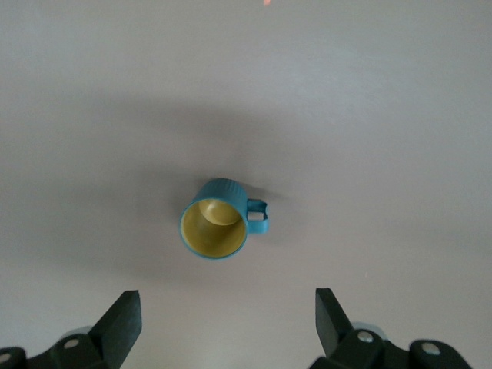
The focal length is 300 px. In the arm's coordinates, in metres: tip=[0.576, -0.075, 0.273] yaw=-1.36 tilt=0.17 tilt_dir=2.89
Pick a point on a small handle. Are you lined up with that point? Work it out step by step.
Small handle: at (258, 227)
Spot straight below the gripper: (252, 176)
Error right in the picture ~ 0.011 m
Error up in the picture ~ -0.046 m
Picture right, in the arm's axes = (cos(yaw), sin(yaw)) = (cos(-1.36), sin(-1.36)) = (0.209, -0.978)
Picture up, in the arm's axes = (-sin(yaw), cos(yaw)) = (0.978, 0.209)
Move = error right * picture right + error up * picture up = 0.011 * (0.209, -0.978) + (-0.046) * (0.978, 0.209) = (-0.043, -0.020) m
Target = tip + move = (0.576, -0.075) + (-0.043, -0.020) = (0.533, -0.095) m
Distance to move = sqrt((-0.043)**2 + (-0.020)**2) = 0.047 m
Lined up (within 0.02 m)? 0.047 >= 0.02, so no
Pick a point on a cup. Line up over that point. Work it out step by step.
Cup: at (216, 226)
Spot straight below the gripper: (252, 176)
Error right in the picture ~ -0.055 m
Error up in the picture ~ -0.075 m
Picture right, in the arm's axes = (cos(yaw), sin(yaw)) = (cos(-1.36), sin(-1.36)) = (0.209, -0.978)
Picture up, in the arm's axes = (-sin(yaw), cos(yaw)) = (0.978, 0.209)
Move = error right * picture right + error up * picture up = -0.055 * (0.209, -0.978) + (-0.075) * (0.978, 0.209) = (-0.085, 0.038) m
Target = tip + move = (0.576, -0.075) + (-0.085, 0.038) = (0.491, -0.037) m
Distance to move = sqrt((-0.085)**2 + 0.038**2) = 0.093 m
Lined up before the move (within 0.02 m)? 0.093 >= 0.02, so no
